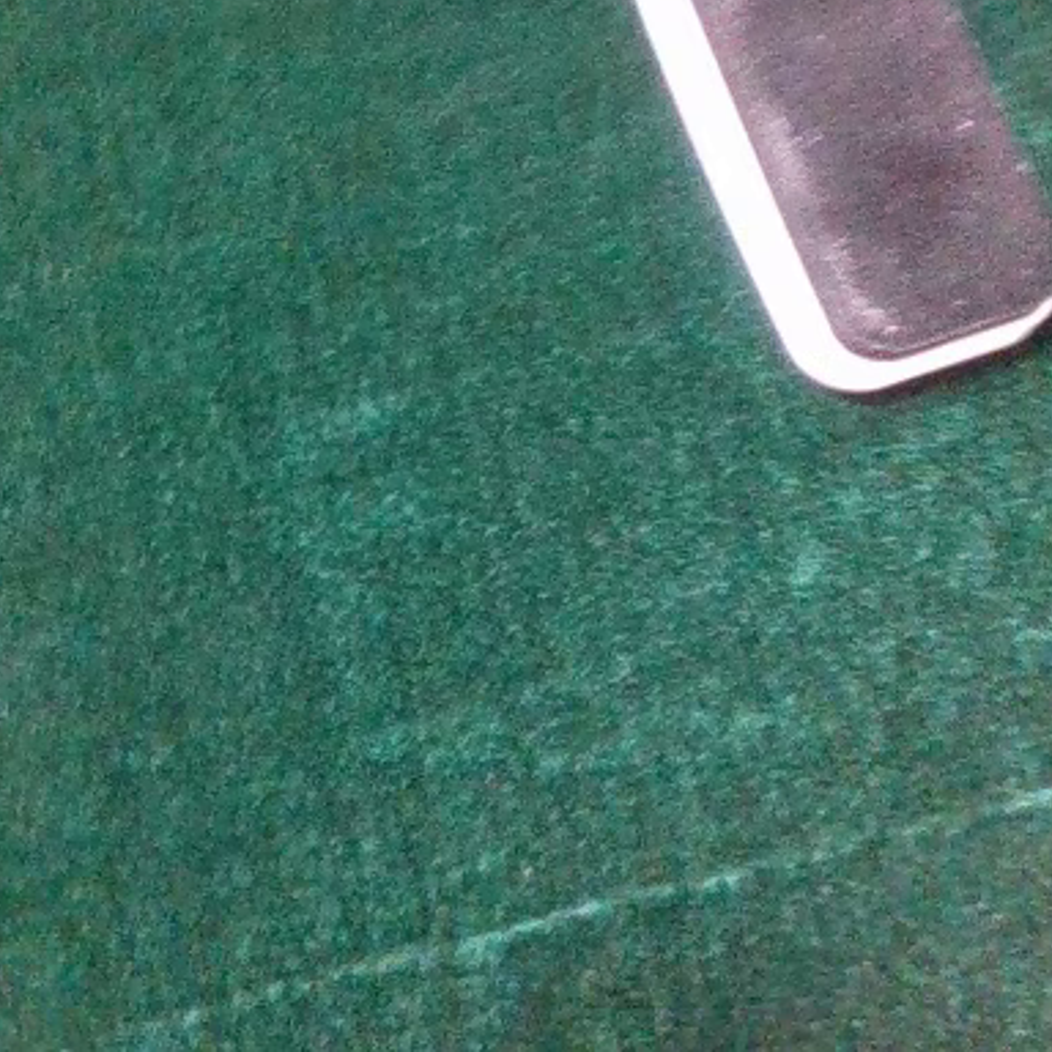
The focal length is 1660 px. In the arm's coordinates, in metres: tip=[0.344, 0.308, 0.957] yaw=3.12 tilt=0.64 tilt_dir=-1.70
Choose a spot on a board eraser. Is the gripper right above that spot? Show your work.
Board eraser: at (847, 91)
Where the gripper would land: (336, 799)
Gap right in the image: about 0.110 m
Gap up in the image: about 0.150 m
Image right, in the arm's axes = (cos(yaw), sin(yaw)) = (cos(3.12), sin(3.12)) = (-1.000, 0.022)
Image up, in the arm's axes = (-sin(yaw), cos(yaw)) = (-0.022, -1.000)
Move = gap right * image right + gap up * image up = 0.110 * (-1.000, 0.022) + 0.150 * (-0.022, -1.000) = (-0.113, -0.148) m
Target = tip + move = (0.344, 0.308) + (-0.113, -0.148) = (0.231, 0.160) m
Length of the move = sqrt((-0.113)^2 + (-0.148)^2) = 0.186 m
Lined up (within 0.02 m)? 0.186 >= 0.02, so no
